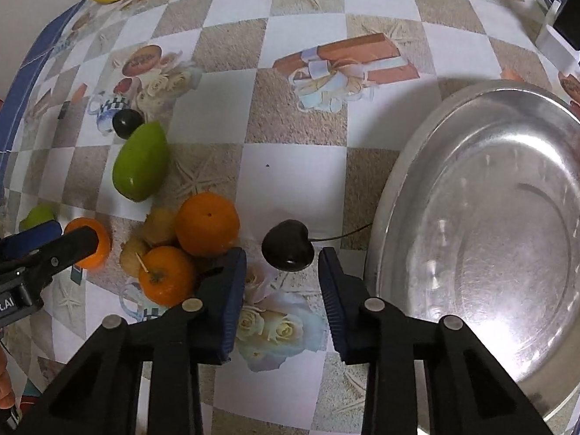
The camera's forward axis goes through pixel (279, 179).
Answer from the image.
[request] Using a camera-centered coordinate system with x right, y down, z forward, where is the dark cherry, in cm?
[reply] [0.4, 2.9, 13.5]
